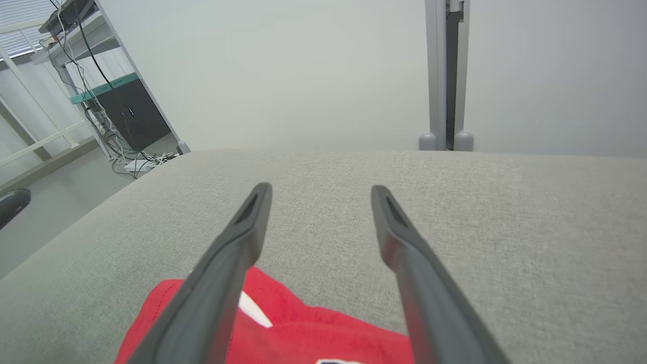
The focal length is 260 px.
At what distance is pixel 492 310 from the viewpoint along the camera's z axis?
15.7 centimetres

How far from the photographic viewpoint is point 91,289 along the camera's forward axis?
0.874 feet

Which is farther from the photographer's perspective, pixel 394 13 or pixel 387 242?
pixel 394 13

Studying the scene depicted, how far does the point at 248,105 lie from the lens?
800 mm

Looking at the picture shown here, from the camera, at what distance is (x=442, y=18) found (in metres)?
0.47

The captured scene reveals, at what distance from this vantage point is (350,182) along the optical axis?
0.31 m

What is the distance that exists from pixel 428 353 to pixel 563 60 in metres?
0.59

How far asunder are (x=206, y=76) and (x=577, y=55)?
0.91m

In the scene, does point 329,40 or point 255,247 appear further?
point 329,40

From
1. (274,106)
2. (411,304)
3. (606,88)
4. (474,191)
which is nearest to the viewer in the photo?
(411,304)

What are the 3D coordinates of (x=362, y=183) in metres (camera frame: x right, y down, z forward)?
(0.046, 0.001, 0.305)

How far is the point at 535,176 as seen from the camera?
250mm

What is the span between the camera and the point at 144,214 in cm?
37.8

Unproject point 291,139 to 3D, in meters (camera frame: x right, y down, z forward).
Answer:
(-0.103, -0.138, 0.804)

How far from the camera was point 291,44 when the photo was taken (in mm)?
621

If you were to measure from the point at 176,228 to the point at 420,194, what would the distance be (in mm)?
295

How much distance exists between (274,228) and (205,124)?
822 mm

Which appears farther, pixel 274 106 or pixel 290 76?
pixel 274 106

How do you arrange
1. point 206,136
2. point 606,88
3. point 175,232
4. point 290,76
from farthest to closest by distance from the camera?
point 206,136 → point 290,76 → point 606,88 → point 175,232

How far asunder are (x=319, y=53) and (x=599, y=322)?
635mm

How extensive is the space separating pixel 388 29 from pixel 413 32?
51 millimetres

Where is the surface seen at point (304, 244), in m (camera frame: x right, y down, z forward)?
(-0.018, 0.059, 0.242)

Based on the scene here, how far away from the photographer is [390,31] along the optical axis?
0.52m
